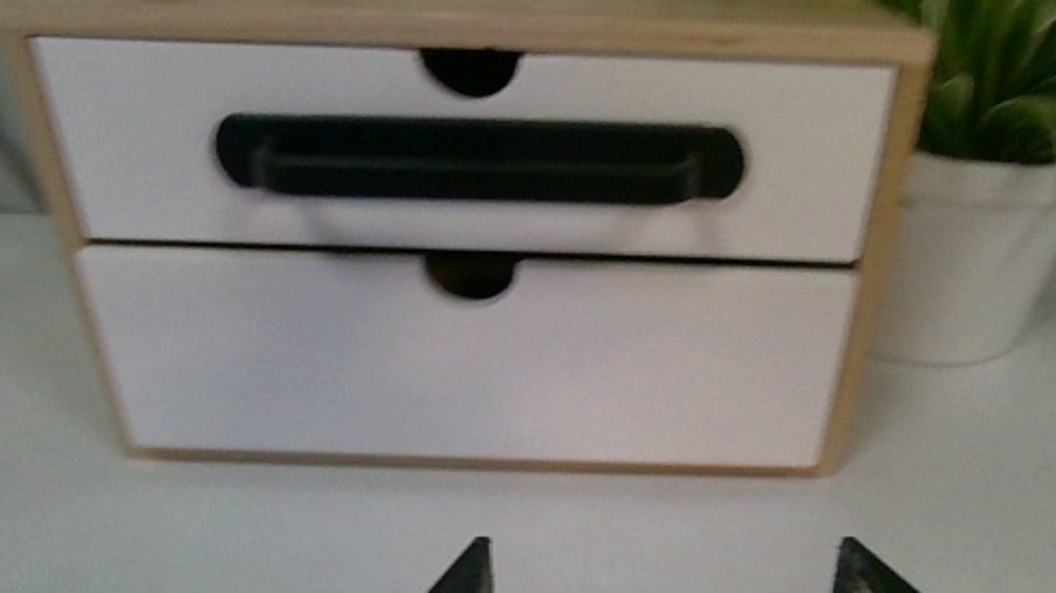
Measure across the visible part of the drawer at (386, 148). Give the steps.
True span: about 31.9 cm
Opposite edges: (60, 137), (877, 166)
Apparent span = sqrt((877 - 60)^2 + (166 - 137)^2) = 818 px
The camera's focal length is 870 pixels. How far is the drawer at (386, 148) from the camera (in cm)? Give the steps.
Distance from the camera = focal length * true span / apparent span = 870 * 31.9 / 818 = 33.9 cm
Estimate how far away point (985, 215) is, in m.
0.458
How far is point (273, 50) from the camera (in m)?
0.314
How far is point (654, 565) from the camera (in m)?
0.372
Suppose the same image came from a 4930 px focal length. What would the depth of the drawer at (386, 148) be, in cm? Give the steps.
Distance from the camera = focal length * true span / apparent span = 4930 * 31.9 / 818 = 192.3 cm
